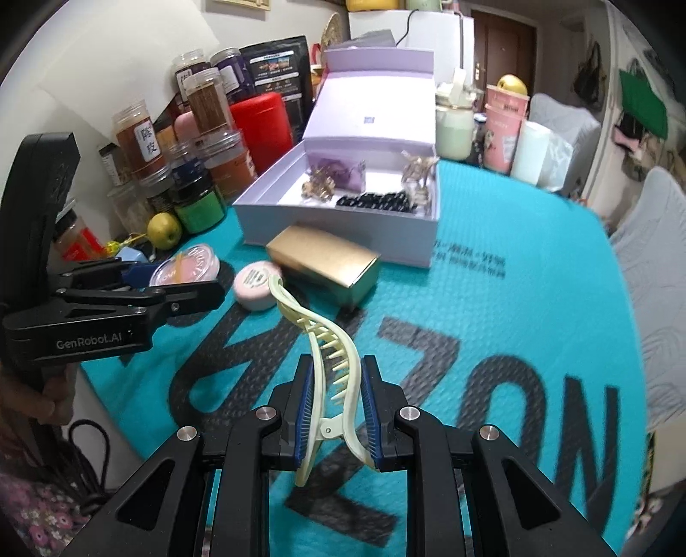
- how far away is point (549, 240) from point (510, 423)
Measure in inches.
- 10.3 inches
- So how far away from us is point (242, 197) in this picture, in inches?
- 11.1 inches
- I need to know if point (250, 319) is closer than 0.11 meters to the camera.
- Nope
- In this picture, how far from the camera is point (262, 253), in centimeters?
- 29.7 centimeters
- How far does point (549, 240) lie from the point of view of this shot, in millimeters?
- 271 millimeters
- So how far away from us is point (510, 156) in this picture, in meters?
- 0.384 meters
